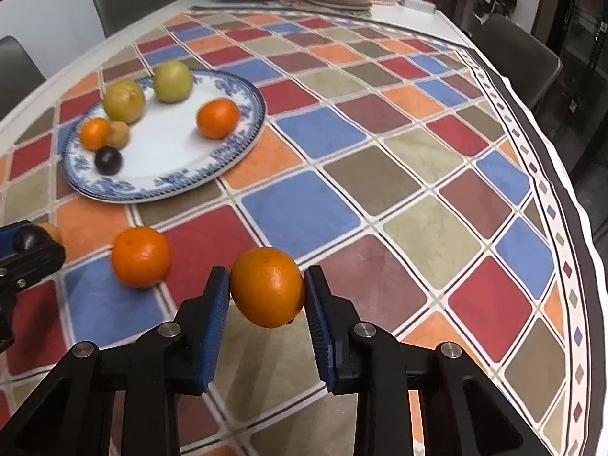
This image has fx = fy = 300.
How wide do my fingers need to spread to hold the orange at 265,279, in cm? Roughly is fine.
Answer: Approximately 3 cm.
distance camera the small dark fruit at 108,161
Answer in cm. Roughly is fine.
Answer: Approximately 23 cm.
